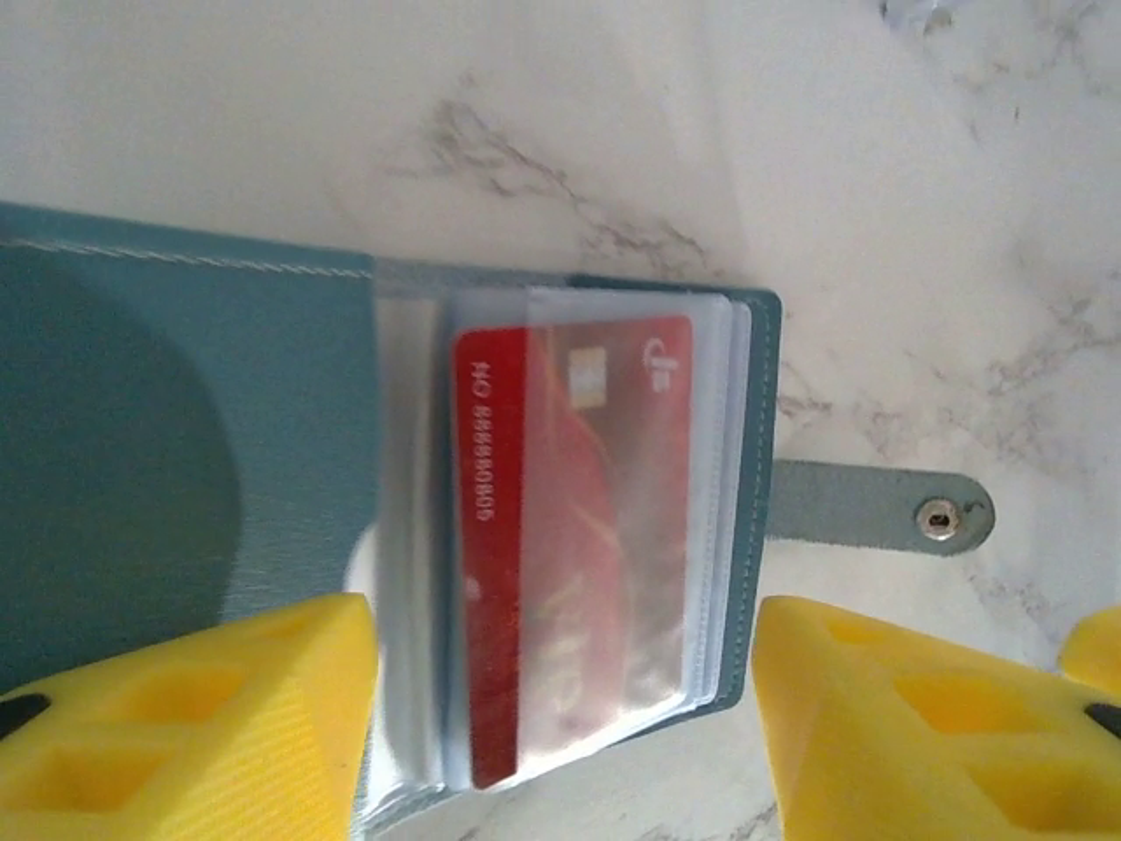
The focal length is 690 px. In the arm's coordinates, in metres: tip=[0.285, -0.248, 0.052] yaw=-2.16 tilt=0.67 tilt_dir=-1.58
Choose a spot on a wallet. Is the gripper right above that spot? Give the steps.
Wallet: pixel (247, 433)
Where the gripper would land: (480, 569)
Error right in the image ≈ -0.035 m
Error up in the image ≈ 0.027 m
Image right, in the arm's axes = (cos(yaw), sin(yaw)) = (cos(-2.16), sin(-2.16)) = (-0.556, -0.831)
Image up, in the arm's axes = (-sin(yaw), cos(yaw)) = (0.831, -0.556)
Move = error right × image right + error up × image up = -0.035 × (-0.556, -0.831) + 0.027 × (0.831, -0.556) = (0.042, 0.014) m
New position = tip + move = (0.285, -0.248) + (0.042, 0.014) = (0.327, -0.234) m
Length of the move = √(0.042² + 0.014²) = 0.044 m
Lined up (within 0.02 m)? 0.044 ≥ 0.02, so no
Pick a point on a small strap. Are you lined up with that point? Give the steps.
Small strap: pixel (834, 508)
Where the gripper would land: (480, 569)
Error right in the image ≈ 0.105 m
Error up in the image ≈ -0.008 m, after correcting for the viewing angle (in raw pixels, the point is above the landing spot)
Image right, in the arm's axes = (cos(yaw), sin(yaw)) = (cos(-2.16), sin(-2.16)) = (-0.556, -0.831)
Image up, in the arm's axes = (-sin(yaw), cos(yaw)) = (0.831, -0.556)
Move = error right × image right + error up × image up = 0.105 × (-0.556, -0.831) + (-0.008) × (0.831, -0.556) = (-0.065, -0.083) m
New position = tip + move = (0.285, -0.248) + (-0.065, -0.083) = (0.220, -0.331) m
Length of the move = √((-0.065)² + (-0.083)²) = 0.105 m
Lined up (within 0.02 m)? 0.105 ≥ 0.02, so no
